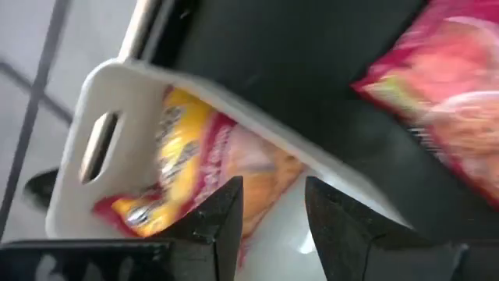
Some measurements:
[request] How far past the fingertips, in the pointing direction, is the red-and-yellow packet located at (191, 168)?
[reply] 1.8 inches
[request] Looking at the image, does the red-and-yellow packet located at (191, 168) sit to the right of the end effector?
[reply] no
